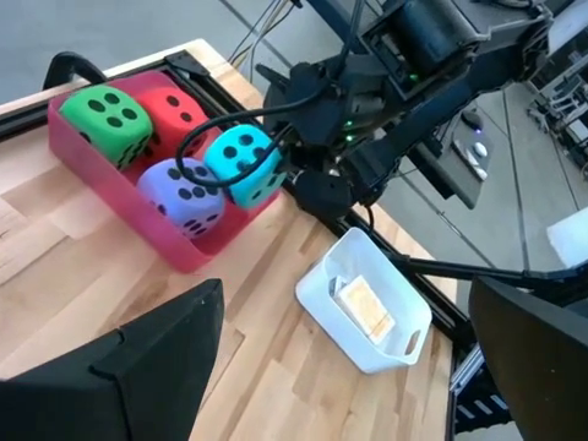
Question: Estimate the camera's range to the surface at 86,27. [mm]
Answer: That's 1977 mm.

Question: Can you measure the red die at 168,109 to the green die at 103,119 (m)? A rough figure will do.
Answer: I get 0.09 m.

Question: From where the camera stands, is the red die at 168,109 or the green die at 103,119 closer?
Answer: Looks like the green die.

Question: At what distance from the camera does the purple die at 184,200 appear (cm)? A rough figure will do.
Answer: The purple die at 184,200 sits about 46 cm away.

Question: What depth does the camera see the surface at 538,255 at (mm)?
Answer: 3690 mm from the camera.

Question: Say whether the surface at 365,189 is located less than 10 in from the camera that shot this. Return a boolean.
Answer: false

